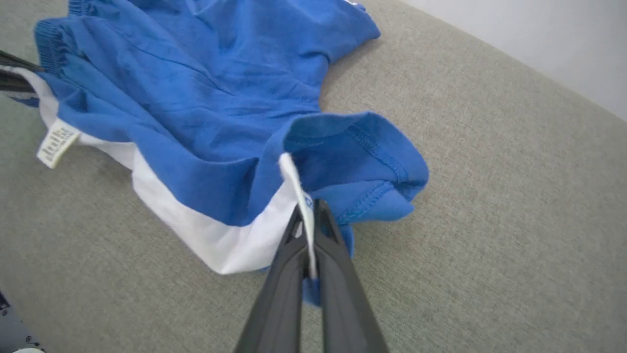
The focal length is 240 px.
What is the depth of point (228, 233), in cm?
12.9
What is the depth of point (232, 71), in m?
0.18
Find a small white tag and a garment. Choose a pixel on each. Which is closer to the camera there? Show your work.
Small white tag: at (64, 134), depth ~ 13.9 cm
Garment: at (183, 79), depth ~ 17.0 cm
Comparison: 13.9 < 17.0
Answer: small white tag
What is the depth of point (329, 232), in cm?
8.4
